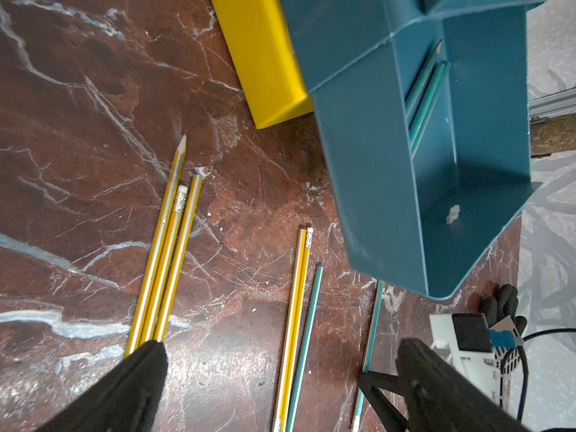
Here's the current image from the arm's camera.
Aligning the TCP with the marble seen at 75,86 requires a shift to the left.
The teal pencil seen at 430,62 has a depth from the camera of 0.219 m.
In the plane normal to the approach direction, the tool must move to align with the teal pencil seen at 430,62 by 0.136 m to the right and 0.105 m up.
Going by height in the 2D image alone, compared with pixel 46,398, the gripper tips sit higher.
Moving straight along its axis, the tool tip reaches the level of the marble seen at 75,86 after 0.115 m.
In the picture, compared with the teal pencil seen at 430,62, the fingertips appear lower.
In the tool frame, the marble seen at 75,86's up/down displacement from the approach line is 0.087 m up.
